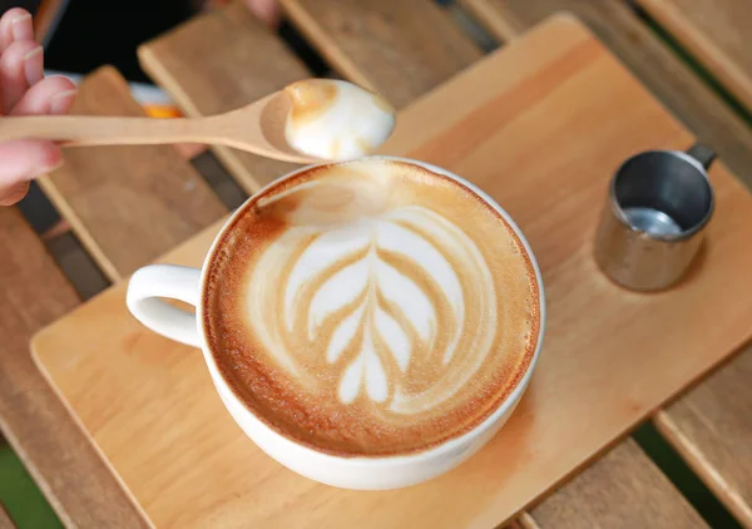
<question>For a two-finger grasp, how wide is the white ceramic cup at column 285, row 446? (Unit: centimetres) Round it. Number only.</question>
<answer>10</answer>
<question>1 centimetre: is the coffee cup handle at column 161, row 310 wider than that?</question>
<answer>Yes</answer>
